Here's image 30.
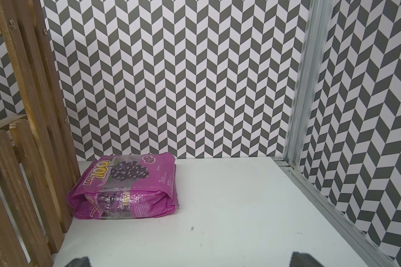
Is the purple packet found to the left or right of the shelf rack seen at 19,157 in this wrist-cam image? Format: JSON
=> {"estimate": "right"}
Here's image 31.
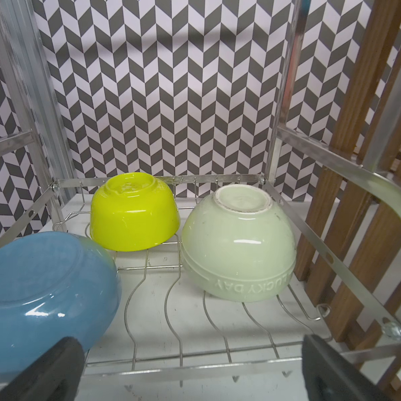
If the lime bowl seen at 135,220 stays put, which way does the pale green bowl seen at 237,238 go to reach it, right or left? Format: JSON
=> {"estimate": "left"}
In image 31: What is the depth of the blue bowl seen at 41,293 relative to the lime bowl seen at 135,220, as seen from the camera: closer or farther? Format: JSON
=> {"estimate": "closer"}
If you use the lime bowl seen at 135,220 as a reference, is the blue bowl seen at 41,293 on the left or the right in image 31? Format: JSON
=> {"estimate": "left"}
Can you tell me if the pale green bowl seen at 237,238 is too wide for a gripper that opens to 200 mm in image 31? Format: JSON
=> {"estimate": false}
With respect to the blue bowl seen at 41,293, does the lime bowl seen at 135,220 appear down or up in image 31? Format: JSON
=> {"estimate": "up"}
